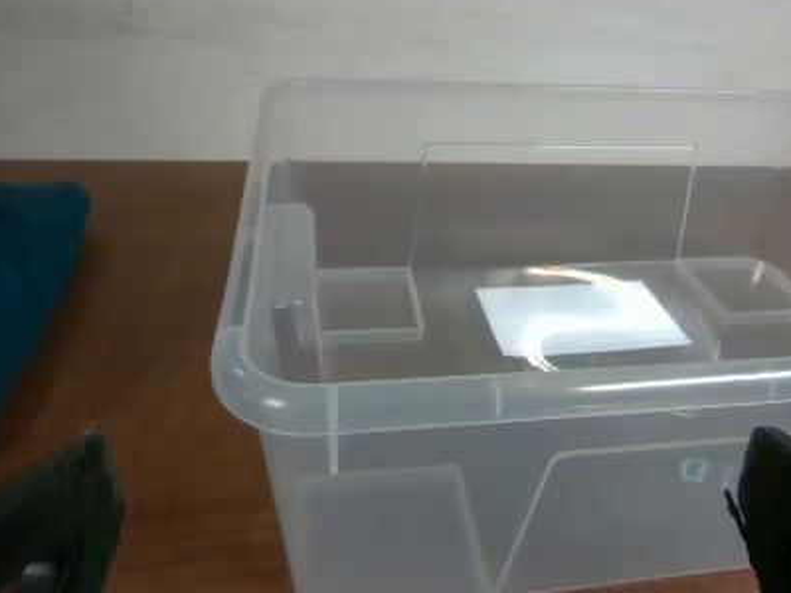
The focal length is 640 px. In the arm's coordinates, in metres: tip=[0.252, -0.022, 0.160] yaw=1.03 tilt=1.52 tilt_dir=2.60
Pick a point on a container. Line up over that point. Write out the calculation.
Container: pixel (572, 277)
Going straight down, the gripper lands: below the picture
Gap right in the picture ≈ 0.109 m
Gap up in the picture ≈ 0.322 m
Picture right, in the arm's axes = (cos(yaw), sin(yaw)) = (cos(1.03), sin(1.03)) = (0.515, 0.857)
Picture up, in the arm's axes = (-sin(yaw), cos(yaw)) = (-0.857, 0.515)
Move = gap right × picture right + gap up × picture up = 0.109 × (0.515, 0.857) + 0.322 × (-0.857, 0.515) = (-0.220, 0.259) m
New position = tip + move = (0.252, -0.022) + (-0.220, 0.259) = (0.032, 0.237) m
Distance to move = √((-0.220)² + 0.259²) = 0.340 m
Lined up before the move (within 0.02 m)? 0.340 ≥ 0.02, so no
